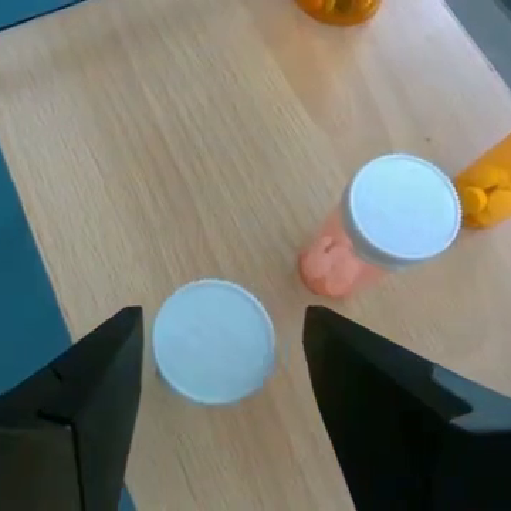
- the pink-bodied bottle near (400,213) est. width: 23 mm
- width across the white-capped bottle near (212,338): 26 mm
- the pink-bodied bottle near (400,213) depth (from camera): 105 mm
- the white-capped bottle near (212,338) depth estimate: 98 mm
